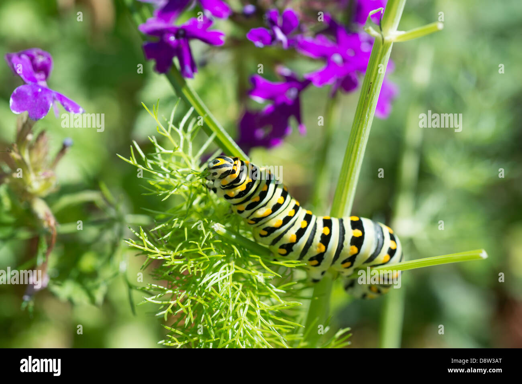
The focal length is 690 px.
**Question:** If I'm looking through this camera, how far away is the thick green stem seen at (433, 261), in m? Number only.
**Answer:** 0.112

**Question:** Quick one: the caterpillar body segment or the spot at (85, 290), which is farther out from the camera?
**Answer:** spot at (85, 290)

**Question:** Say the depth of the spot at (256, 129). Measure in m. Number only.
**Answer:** 0.159

